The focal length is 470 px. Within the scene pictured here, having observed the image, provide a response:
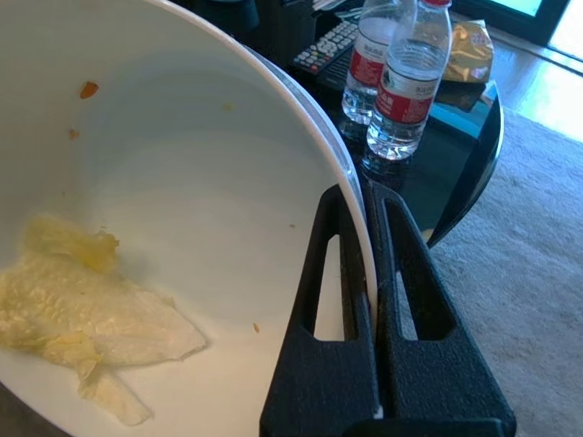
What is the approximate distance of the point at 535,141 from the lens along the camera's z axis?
52.49 inches

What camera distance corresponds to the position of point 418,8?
0.452m

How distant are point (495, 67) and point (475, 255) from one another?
91.9cm

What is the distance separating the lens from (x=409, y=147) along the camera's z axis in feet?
1.826

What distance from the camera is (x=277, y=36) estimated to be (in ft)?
2.484

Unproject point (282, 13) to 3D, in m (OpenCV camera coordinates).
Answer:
(-0.014, -0.358, 0.812)

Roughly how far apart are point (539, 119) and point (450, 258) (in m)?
0.719

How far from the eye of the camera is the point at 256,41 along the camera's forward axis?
74.6 cm

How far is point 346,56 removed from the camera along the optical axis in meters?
0.696

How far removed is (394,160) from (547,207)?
0.801 m

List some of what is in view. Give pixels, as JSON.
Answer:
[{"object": "dish", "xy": [114, 188]}]

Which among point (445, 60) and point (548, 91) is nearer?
point (445, 60)

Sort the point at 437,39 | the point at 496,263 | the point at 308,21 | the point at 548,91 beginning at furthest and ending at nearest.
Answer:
the point at 548,91, the point at 496,263, the point at 308,21, the point at 437,39

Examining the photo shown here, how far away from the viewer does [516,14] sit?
1765 millimetres

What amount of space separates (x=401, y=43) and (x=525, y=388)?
0.699 metres

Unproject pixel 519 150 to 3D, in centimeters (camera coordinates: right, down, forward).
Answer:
(66.0, -19.6, 130.4)

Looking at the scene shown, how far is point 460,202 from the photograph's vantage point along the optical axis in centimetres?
53.8

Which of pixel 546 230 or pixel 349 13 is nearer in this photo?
pixel 349 13
